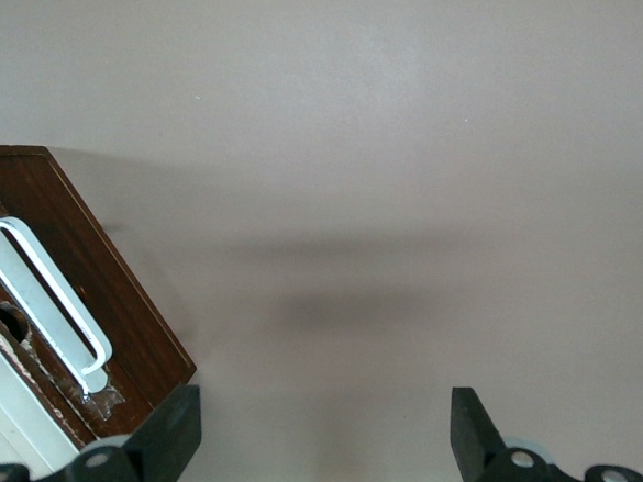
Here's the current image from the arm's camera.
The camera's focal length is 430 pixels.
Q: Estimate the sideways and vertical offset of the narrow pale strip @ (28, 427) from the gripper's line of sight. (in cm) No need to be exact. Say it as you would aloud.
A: Twenty-eight centimetres left, sixteen centimetres down.
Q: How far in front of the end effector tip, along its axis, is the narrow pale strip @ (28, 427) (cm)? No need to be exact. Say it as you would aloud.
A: Twenty centimetres.
